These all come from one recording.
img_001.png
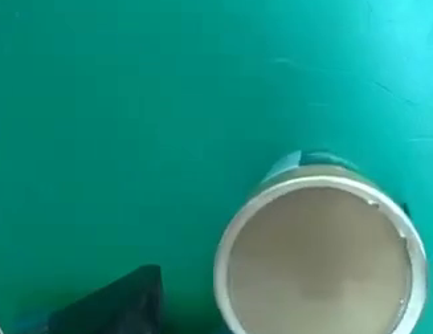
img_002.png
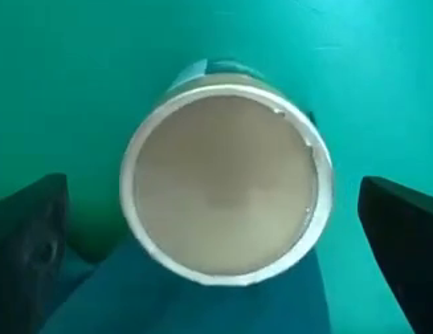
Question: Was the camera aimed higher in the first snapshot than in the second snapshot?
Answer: Yes

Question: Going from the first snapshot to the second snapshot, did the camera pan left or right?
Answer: Right

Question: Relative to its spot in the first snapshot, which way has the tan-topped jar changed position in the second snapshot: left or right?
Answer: Left

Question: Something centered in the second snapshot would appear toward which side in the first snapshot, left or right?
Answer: Right

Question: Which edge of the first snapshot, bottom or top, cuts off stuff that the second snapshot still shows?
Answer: Bottom

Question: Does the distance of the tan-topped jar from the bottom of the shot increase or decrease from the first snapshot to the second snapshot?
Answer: Increase

